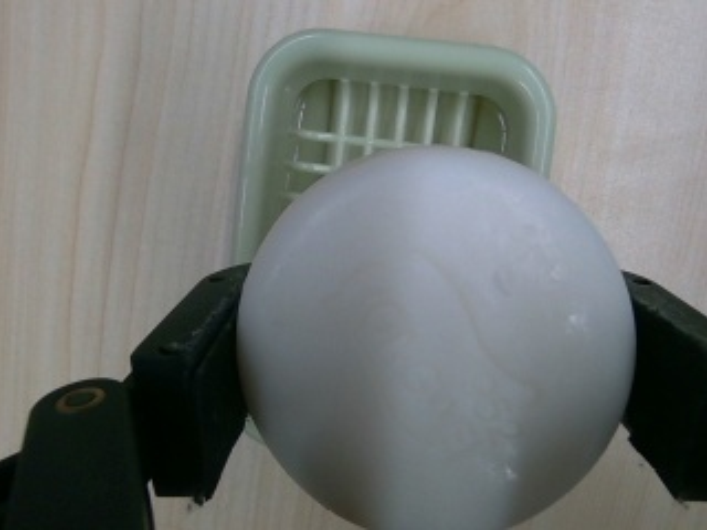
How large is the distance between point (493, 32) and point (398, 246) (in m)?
0.119

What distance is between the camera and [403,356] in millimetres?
67

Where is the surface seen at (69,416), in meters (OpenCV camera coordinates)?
(-0.037, 0.020, 0.064)

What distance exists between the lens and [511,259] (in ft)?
0.217

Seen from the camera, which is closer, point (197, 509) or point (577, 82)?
point (577, 82)

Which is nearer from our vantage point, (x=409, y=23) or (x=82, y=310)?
(x=409, y=23)

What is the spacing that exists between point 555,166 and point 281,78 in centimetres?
9.1

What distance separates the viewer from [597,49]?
148 millimetres

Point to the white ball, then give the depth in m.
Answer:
(431, 341), 0.067 m

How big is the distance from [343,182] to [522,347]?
3.5cm

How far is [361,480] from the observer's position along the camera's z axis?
2.80 inches

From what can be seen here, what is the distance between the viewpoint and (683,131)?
0.147 m

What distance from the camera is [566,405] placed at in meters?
0.067

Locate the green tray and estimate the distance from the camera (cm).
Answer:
(266, 142), 13.4 cm

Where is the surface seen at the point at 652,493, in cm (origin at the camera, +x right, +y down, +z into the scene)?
(10.6, 8.1, 16.3)

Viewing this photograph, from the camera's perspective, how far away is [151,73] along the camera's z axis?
16.9 centimetres

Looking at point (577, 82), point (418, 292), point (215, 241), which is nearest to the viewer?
point (418, 292)

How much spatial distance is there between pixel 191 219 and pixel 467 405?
13.5 cm

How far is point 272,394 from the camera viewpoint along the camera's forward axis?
7.5 cm
